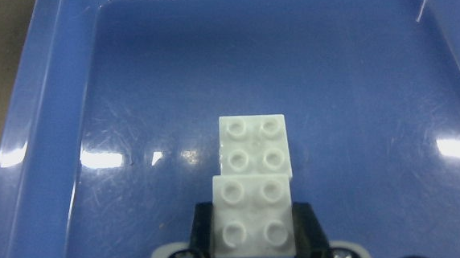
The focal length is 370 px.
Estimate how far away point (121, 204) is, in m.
0.18
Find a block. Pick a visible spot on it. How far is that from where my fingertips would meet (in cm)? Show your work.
Where the fingertips would meet: pixel (253, 228), depth: about 16.0 cm
Block: pixel (252, 140), depth: about 17.1 cm
Ahead = object depth - fingertip depth = 17.1 - 16.0 = 1.1 cm
Right of the fingertips: about 0.0 cm
Down from the fingertips: about -3.6 cm
Distance = sqrt(ahead^2 + right^2 + down^2) = sqrt(1.1^2 + 0.0^2 + (-3.6)^2) = 3.8 cm
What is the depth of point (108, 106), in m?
0.21
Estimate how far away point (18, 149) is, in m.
0.16
